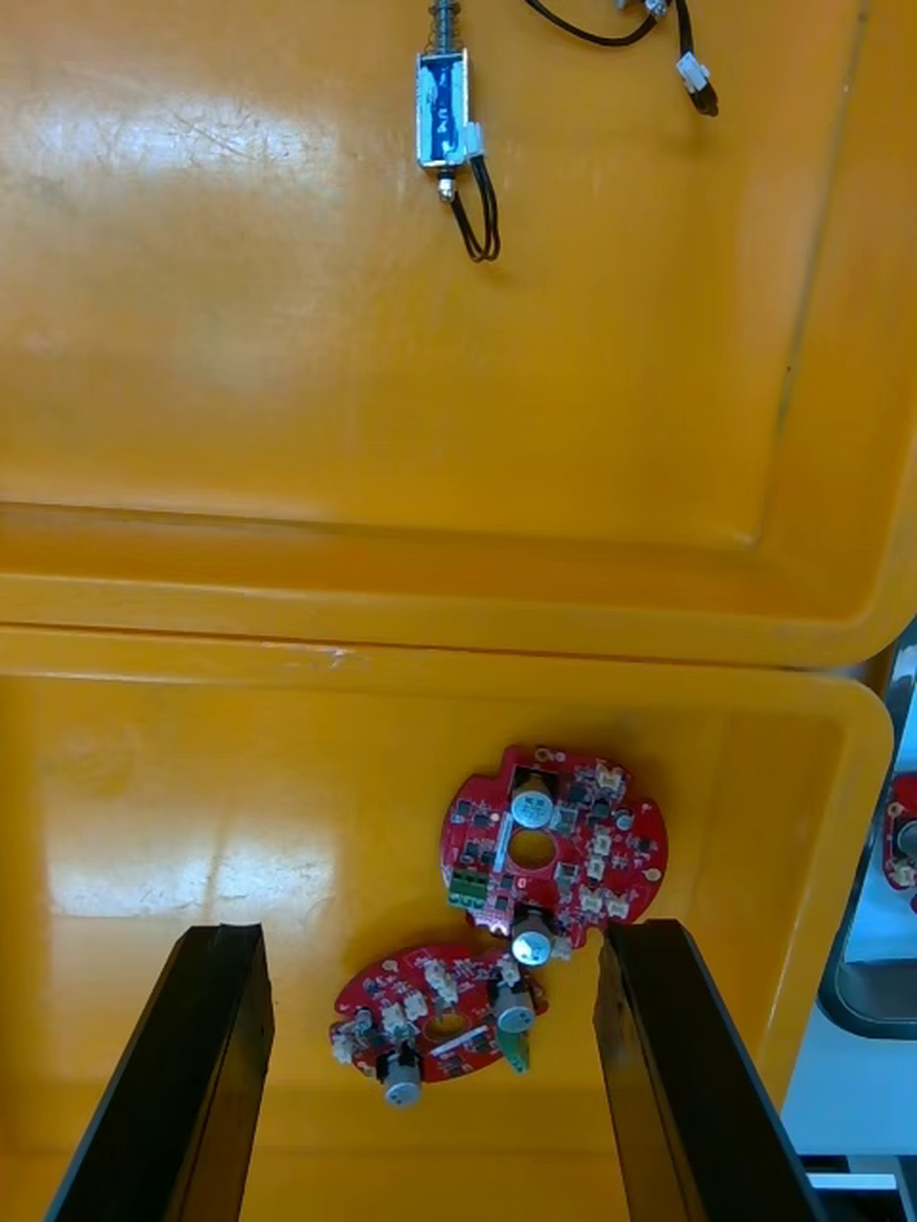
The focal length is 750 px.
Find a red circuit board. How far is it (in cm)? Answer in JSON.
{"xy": [606, 846], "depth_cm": 29.7}
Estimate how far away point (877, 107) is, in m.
0.226
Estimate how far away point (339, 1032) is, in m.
0.320
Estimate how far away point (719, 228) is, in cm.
24.7
